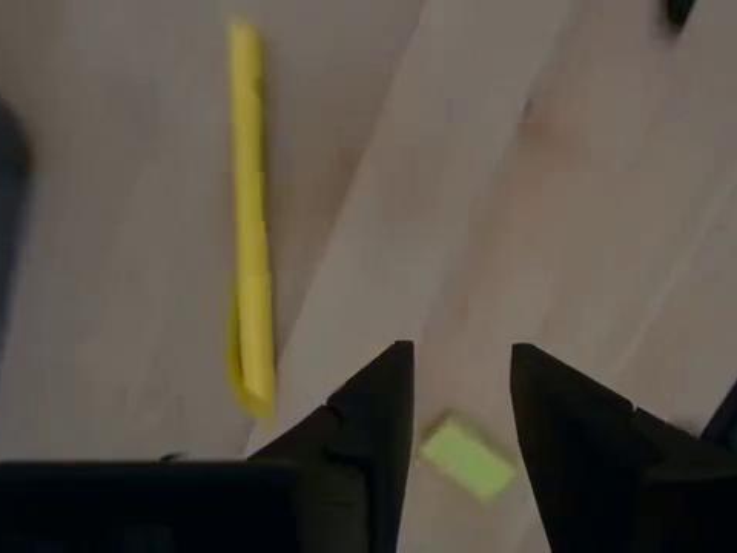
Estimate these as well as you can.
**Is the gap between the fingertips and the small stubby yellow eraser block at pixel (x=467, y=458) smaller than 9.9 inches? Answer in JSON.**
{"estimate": true}

